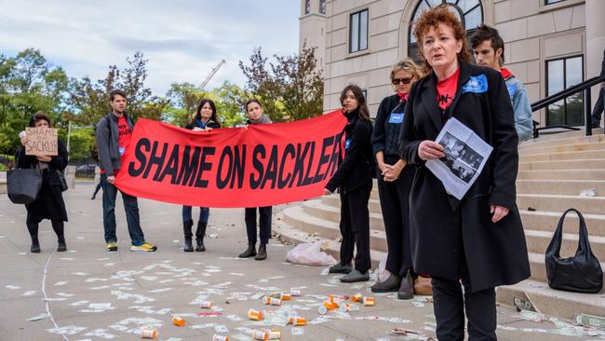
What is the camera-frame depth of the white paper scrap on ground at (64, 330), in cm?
375.6
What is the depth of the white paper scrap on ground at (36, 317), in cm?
408.2
